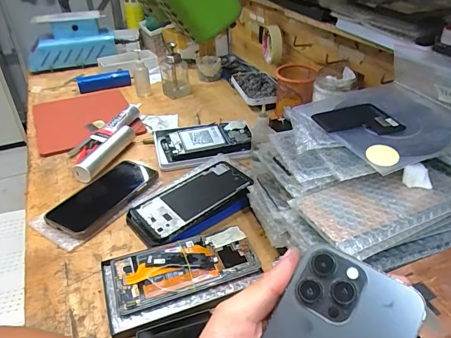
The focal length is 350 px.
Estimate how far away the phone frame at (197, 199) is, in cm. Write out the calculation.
Edge pixels: (138, 236), (246, 174)
Actual size parallel to the image plane ≈ 17.7 cm
Size in pixels = √((246 − 138)² + (236 − 174)²) = 125 px
Distance from the camera = focal length × actual size ÷ size in pixels = 350 × 17.7 ÷ 125 = 49.6 cm
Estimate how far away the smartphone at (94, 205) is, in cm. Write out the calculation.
Edge pixels: (59, 231), (150, 167)
Actual size parallel to the image plane ≈ 16.8 cm
Size in pixels = √((150 − 59)² + (231 − 167)²) = 111 px
Distance from the camera = focal length × actual size ÷ size in pixels = 350 × 16.8 ÷ 111 = 53.0 cm
